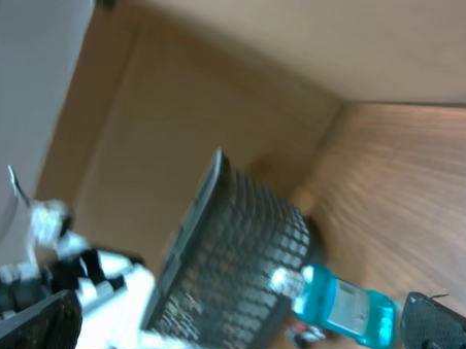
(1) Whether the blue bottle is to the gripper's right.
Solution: Yes
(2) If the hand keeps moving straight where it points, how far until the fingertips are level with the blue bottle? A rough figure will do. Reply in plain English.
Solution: Ignoring sideways offset, the blue bottle is ahead of the fingertips along the gripper's pointing direction by 25 cm.
